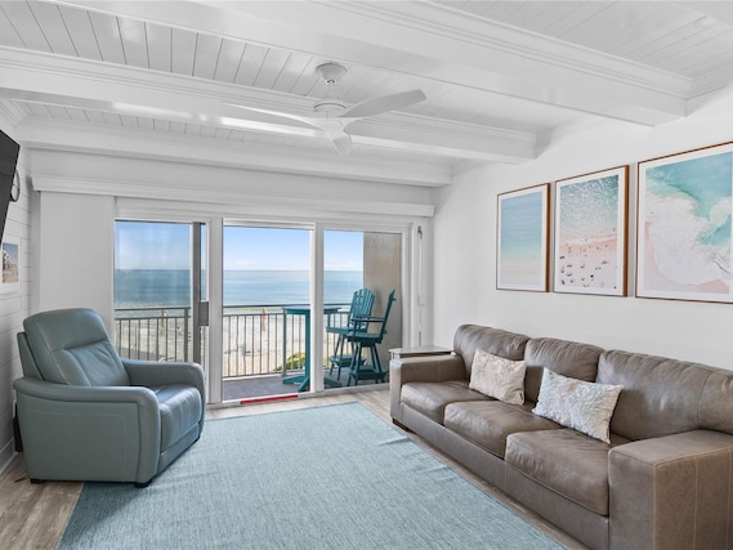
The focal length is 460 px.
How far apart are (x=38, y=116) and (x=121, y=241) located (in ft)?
3.96

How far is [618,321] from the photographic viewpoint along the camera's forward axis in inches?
126

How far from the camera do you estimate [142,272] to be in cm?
424

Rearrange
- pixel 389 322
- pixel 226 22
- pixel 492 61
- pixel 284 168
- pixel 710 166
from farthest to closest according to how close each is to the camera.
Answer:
pixel 389 322 > pixel 284 168 > pixel 710 166 > pixel 492 61 > pixel 226 22

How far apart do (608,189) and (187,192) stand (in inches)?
137

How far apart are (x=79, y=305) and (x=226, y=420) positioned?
5.27 feet

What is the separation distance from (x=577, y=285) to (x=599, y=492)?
171cm

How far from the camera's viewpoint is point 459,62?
6.89 ft

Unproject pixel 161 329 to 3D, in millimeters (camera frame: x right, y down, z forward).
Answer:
(-1968, 520, 4343)

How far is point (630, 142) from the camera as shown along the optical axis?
10.3 ft

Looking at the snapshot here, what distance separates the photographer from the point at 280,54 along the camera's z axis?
242 centimetres

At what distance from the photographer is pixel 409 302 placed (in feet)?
17.9

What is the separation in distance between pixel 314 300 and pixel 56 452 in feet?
8.75

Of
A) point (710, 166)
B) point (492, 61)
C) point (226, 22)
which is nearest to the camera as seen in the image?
point (226, 22)

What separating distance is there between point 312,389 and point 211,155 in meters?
2.60

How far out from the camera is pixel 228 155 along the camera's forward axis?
4.03 metres

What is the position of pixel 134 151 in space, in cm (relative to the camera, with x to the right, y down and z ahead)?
(-191, -102, 371)

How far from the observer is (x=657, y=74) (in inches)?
104

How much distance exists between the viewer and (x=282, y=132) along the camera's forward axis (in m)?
3.17

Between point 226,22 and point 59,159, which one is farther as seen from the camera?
point 59,159

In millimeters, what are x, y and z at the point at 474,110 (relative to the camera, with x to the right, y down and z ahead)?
(778, -1189, 3319)

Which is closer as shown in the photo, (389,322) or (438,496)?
(438,496)

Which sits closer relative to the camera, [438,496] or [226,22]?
[226,22]
